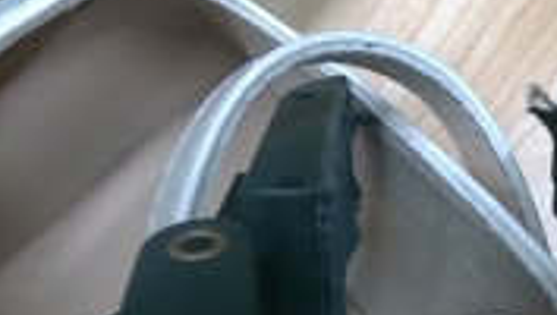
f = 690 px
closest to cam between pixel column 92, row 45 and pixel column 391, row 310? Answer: pixel column 391, row 310
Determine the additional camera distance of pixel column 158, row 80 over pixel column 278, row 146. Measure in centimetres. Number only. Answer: 5.9
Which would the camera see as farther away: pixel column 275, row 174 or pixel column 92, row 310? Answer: pixel column 92, row 310
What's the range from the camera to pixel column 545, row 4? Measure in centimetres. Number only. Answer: 15.2
